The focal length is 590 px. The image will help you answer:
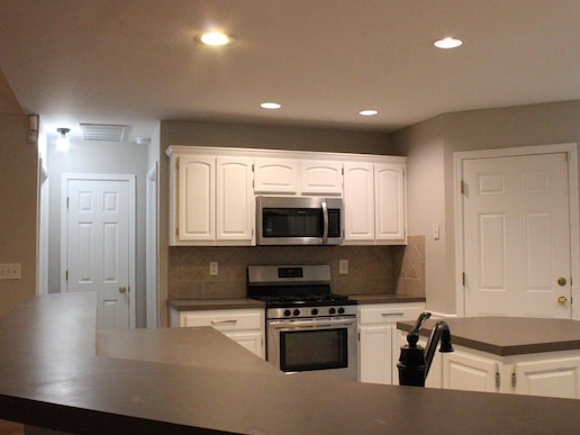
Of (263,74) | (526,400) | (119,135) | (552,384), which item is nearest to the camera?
(526,400)

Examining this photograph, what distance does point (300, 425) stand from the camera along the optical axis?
0.79 m

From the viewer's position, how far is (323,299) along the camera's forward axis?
191 inches

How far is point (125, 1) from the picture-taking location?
2572mm

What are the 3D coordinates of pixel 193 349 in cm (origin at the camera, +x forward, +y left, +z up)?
(252, 41, -56)

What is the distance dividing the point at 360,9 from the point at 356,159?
2.63 meters

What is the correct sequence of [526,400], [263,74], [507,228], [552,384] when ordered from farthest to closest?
[507,228] > [263,74] > [552,384] > [526,400]

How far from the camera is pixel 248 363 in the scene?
2.19 meters

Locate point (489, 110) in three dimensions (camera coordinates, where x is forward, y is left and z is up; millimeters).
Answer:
(4633, -1569, 839)

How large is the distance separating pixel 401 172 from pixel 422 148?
32cm

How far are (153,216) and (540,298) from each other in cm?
357

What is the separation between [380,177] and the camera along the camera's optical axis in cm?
532

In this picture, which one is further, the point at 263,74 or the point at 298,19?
the point at 263,74

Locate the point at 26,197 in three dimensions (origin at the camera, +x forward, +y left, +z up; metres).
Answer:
(4.79, 2.13, 0.16)

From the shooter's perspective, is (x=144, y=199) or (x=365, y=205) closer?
(x=365, y=205)

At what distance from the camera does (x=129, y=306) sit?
6.17 meters

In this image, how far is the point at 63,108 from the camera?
4582mm

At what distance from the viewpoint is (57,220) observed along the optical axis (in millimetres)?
6053

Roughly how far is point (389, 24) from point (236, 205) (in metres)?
2.38

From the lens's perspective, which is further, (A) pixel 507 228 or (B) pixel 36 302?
(A) pixel 507 228

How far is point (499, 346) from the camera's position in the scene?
2560 millimetres

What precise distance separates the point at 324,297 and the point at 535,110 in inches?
87.1

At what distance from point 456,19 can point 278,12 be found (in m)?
0.85
